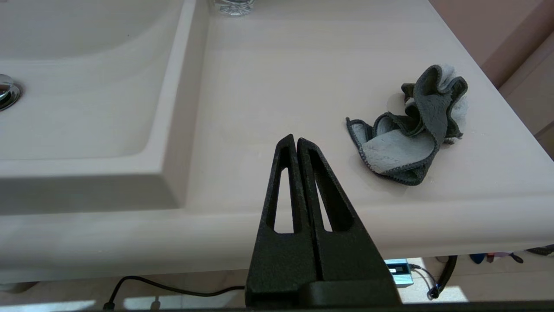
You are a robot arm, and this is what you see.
how far the towel at (411,130) from point (132,167)
Say it as you would aloud.
Answer: Ten inches.
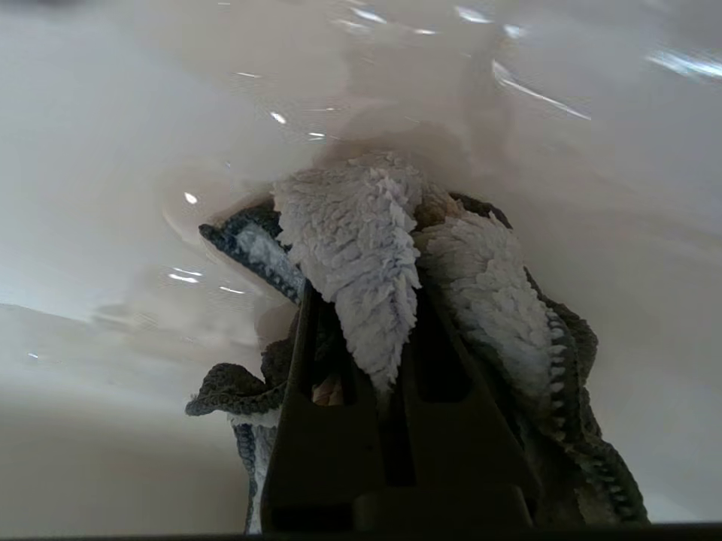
how far point (511,43) from point (106,210)
Say it as you would aloud.
Answer: Four inches.
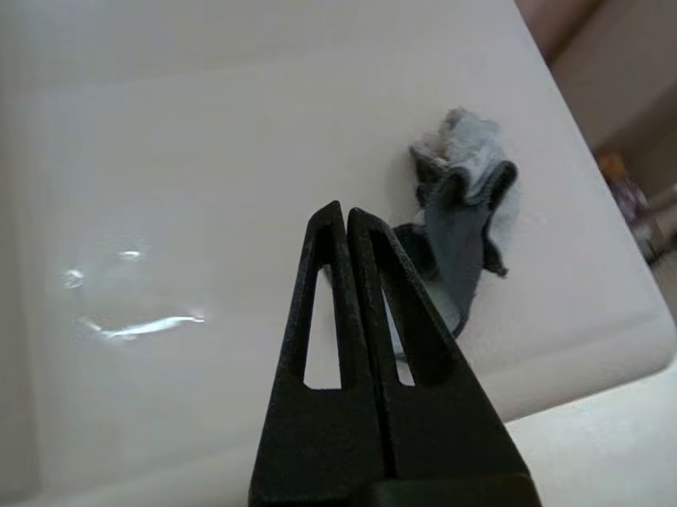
how far the counter at (210,151) from the towel at (462,209)
Say it as you would aloud.
Answer: Six inches.
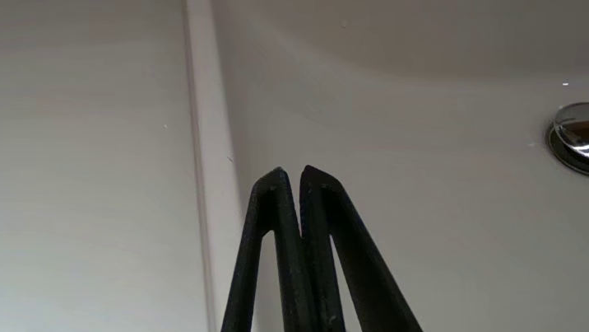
how far point (562,199) from the counter at (8,196)
Say it as you would aloud.
Answer: Fifteen inches.
